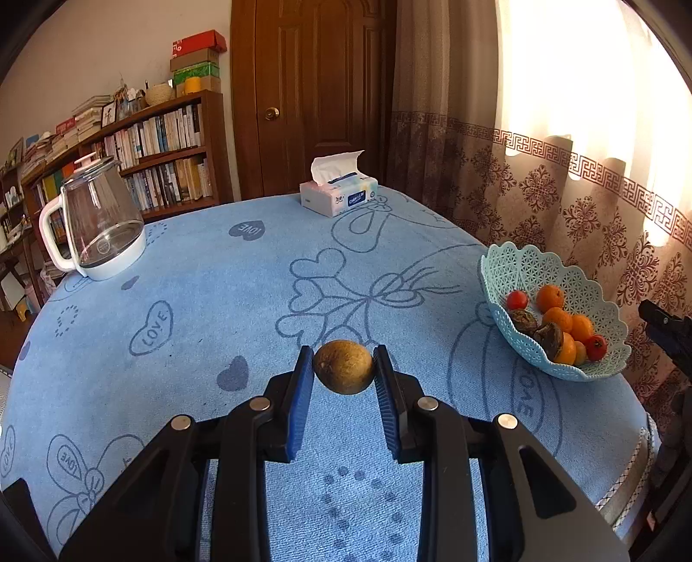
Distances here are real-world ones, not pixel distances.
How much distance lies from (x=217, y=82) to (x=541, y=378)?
58.78 inches

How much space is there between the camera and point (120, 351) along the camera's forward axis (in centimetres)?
20.9

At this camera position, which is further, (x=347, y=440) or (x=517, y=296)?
(x=517, y=296)

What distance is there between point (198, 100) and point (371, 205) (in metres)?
0.996

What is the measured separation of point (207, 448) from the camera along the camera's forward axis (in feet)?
0.203

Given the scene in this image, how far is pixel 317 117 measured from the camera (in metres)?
1.135

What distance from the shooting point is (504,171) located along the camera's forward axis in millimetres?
602

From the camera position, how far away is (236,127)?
1.094 meters

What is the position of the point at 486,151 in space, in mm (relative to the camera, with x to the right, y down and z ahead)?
(526, -494, 789)

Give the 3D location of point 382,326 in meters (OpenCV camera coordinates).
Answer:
(0.037, 0.040, 0.255)

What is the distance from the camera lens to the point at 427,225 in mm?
430

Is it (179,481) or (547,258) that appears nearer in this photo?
(179,481)

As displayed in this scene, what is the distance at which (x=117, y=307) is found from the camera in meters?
0.258

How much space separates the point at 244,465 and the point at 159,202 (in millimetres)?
1451

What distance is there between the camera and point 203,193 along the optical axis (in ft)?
3.590

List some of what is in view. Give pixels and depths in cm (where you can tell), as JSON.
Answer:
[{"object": "tissue box", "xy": [340, 197], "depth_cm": 44.4}, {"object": "blue tablecloth", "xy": [195, 303], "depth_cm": 27.5}, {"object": "bookshelf", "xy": [164, 147], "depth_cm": 92.6}, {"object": "basket", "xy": [541, 268], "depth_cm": 29.0}, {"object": "glass kettle", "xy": [102, 221]}, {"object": "round brown fruit", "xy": [344, 366], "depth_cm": 10.6}]

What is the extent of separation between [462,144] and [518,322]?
869 mm

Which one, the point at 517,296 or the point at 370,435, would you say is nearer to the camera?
the point at 370,435
